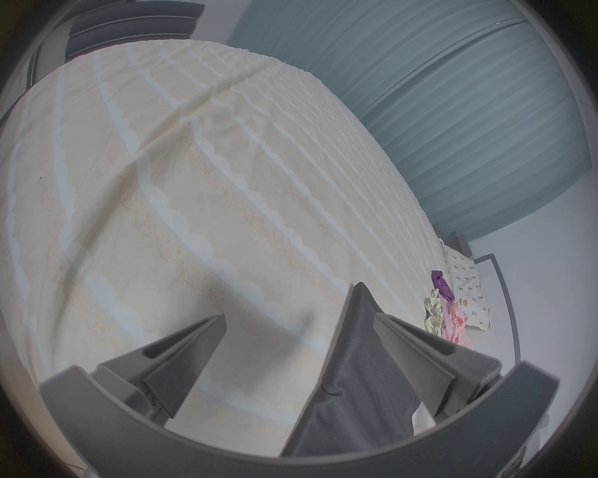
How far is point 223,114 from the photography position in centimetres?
17.8

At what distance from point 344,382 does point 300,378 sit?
0.04 metres

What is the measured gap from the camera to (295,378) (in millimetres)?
118

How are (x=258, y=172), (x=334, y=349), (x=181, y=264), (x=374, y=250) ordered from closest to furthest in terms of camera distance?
1. (x=181, y=264)
2. (x=334, y=349)
3. (x=258, y=172)
4. (x=374, y=250)

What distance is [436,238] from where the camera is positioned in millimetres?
1007

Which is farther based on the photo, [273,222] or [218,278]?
[273,222]

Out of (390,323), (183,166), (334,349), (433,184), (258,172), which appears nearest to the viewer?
(390,323)

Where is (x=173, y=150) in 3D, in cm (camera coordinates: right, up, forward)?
(-12.2, 8.7, 12.1)

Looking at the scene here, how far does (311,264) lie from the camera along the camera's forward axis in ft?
0.59

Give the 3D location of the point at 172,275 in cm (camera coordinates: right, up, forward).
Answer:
(-9.1, -2.6, 9.7)

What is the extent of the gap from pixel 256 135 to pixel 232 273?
0.630 feet

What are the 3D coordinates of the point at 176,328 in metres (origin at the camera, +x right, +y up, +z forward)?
(-0.083, -0.061, 0.085)

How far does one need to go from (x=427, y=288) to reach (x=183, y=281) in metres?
0.64

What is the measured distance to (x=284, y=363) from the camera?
0.12m

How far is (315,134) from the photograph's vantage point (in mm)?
325

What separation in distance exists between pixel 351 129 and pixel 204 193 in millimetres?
682

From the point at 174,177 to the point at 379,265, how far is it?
32.3 centimetres

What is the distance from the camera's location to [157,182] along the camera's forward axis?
0.11 metres

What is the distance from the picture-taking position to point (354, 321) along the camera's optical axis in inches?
6.69

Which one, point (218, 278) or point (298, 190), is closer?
point (218, 278)

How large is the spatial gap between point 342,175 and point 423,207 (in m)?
1.50

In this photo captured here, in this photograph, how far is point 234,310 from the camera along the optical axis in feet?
0.38
